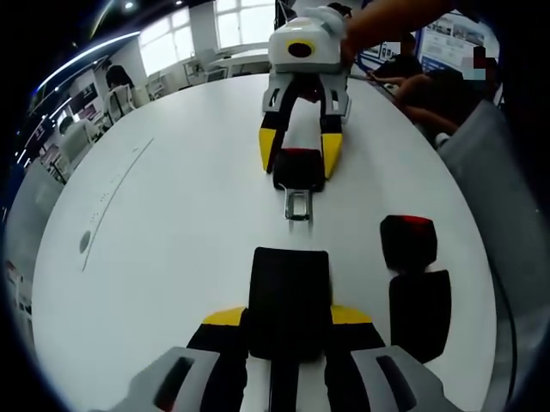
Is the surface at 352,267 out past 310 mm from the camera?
Nope.
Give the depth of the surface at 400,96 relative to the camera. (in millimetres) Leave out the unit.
628
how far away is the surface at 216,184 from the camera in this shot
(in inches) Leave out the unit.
7.6
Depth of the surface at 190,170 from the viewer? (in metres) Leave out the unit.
0.213
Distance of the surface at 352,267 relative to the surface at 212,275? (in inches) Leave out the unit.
4.6
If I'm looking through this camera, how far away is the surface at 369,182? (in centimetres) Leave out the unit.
19.0
